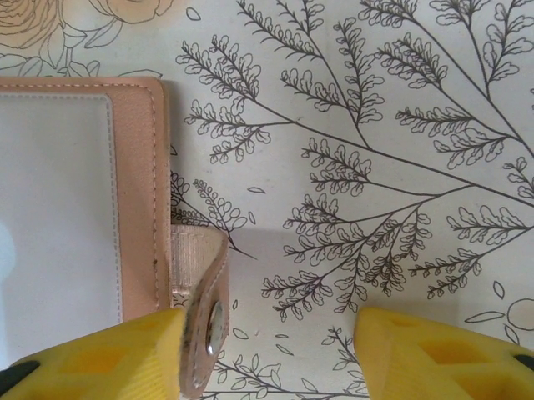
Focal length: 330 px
1. In order to align with the wallet, should the arm translate left or right?
left
2. How far must I push the gripper forward so the fingertips line up with the wallet (millimetres)? No need to be exact. Spell it out.
seventeen millimetres
3. camera image wise should i go up or down to be aiming at the wallet
up
